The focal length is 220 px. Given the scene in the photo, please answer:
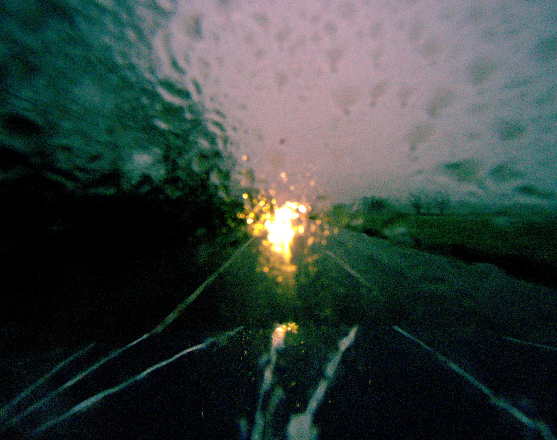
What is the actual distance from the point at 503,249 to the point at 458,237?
281 inches

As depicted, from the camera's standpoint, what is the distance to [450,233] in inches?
1037

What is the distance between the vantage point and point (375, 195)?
241 centimetres

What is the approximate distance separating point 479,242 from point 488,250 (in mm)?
4891

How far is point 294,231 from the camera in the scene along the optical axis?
1722cm

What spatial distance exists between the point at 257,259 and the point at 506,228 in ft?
147

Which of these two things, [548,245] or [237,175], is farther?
[237,175]

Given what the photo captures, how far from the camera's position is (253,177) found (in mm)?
63882

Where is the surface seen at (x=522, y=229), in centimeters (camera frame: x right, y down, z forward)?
(3544, 142, 3231)

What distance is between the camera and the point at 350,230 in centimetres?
1875

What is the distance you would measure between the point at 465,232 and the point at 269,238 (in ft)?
93.3

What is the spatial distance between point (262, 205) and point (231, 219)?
50823 millimetres

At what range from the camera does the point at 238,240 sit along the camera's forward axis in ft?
47.0

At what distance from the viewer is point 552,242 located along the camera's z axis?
65.0 ft

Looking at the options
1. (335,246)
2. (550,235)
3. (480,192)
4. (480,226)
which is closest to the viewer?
(480,192)

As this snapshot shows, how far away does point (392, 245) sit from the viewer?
1047cm

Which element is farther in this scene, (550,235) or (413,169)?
(550,235)

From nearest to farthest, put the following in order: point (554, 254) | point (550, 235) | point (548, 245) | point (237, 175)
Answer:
point (554, 254) < point (548, 245) < point (550, 235) < point (237, 175)

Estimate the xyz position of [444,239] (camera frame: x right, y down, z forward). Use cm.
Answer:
(1622, 188, 2193)

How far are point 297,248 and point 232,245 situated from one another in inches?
178

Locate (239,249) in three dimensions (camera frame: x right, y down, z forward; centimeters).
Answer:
(-177, 131, 995)

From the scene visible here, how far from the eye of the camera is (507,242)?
20147 mm

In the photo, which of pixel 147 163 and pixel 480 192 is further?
pixel 147 163
